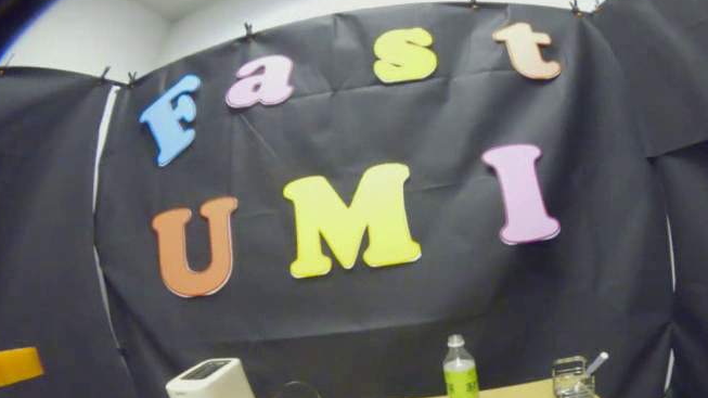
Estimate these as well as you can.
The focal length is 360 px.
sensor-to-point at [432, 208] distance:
929mm
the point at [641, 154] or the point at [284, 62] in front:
The point at [641, 154]
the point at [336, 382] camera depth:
844mm
